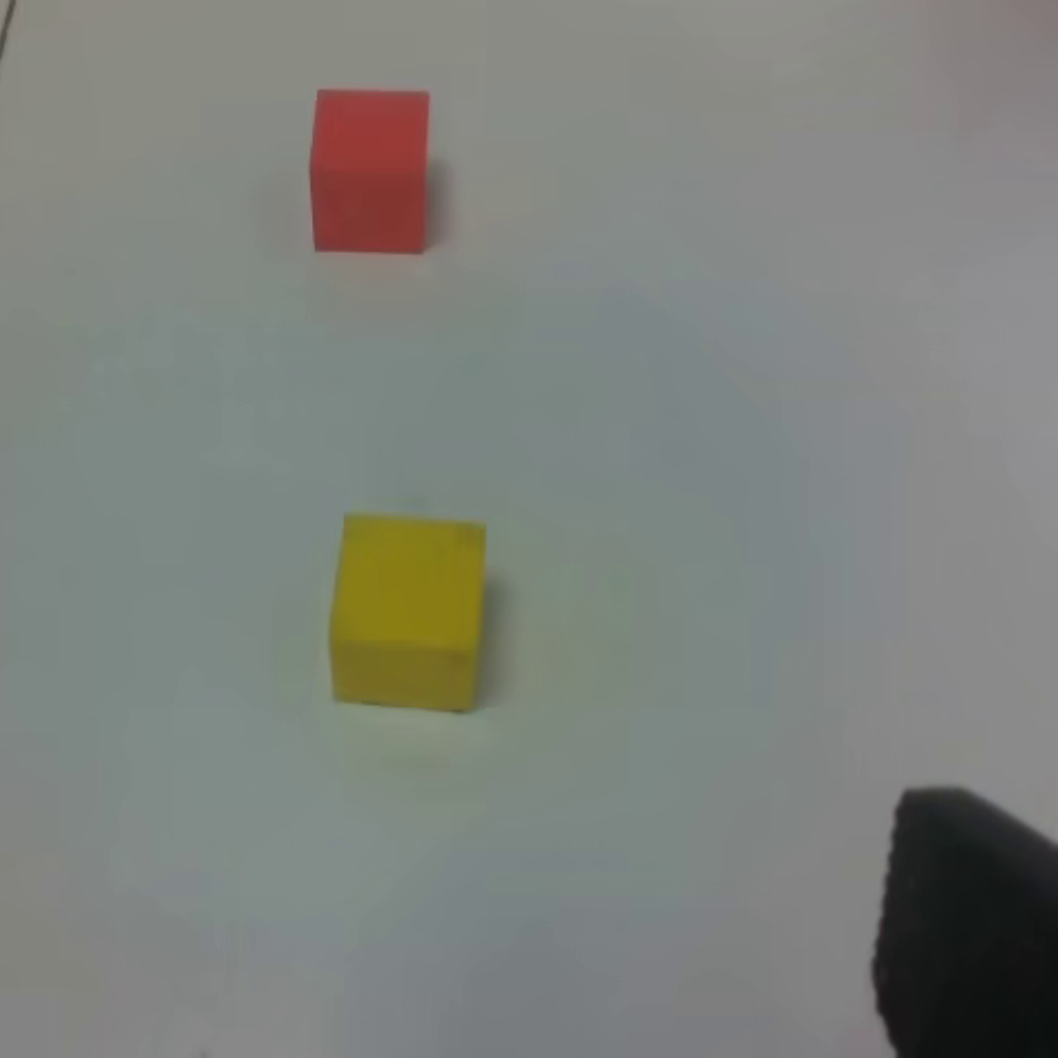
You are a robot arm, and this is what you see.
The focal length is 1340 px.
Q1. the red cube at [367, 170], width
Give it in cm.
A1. 4.0

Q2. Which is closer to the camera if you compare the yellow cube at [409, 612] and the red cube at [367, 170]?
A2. yellow cube

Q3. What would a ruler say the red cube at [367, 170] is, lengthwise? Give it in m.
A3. 0.056

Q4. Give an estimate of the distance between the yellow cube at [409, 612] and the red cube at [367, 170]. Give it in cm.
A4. 18.0

